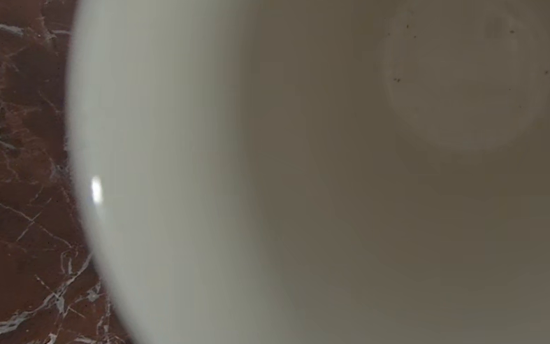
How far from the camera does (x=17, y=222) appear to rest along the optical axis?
410 millimetres

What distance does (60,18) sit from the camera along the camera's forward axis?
1.827ft

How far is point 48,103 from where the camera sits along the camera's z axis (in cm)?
48.6

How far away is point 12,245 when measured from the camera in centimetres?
39.9

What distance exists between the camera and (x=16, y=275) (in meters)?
0.391

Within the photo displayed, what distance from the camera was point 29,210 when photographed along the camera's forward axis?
421mm
